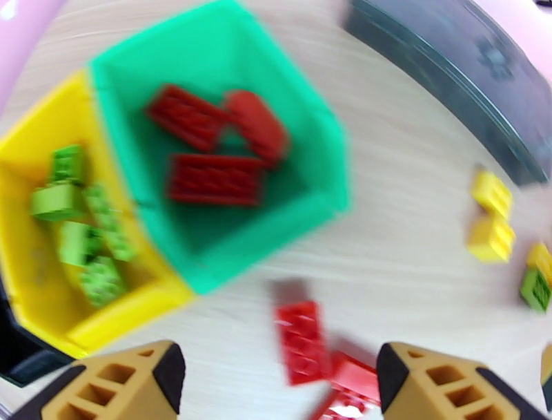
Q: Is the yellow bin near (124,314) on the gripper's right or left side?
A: Left.
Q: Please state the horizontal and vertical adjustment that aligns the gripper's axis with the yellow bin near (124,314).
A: Left: 10.3 centimeters; down: 4.8 centimeters.
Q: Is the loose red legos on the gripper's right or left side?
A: Right.
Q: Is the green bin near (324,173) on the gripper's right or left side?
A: Right.
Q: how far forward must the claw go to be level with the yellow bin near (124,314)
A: 5.6 centimeters.
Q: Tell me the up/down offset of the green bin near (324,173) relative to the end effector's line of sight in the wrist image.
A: Up: 2.3 centimeters.
